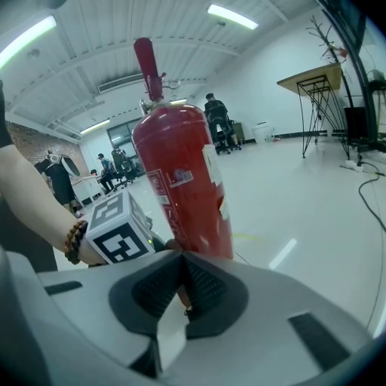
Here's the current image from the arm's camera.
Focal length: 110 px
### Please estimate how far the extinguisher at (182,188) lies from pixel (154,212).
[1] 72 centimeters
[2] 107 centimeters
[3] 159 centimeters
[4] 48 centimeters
1

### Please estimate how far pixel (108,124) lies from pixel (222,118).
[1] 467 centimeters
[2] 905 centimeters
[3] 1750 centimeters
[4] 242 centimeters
1

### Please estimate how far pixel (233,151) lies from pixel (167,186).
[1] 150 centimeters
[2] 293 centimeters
2

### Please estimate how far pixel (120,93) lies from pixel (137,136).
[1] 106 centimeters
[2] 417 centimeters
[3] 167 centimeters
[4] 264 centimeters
2

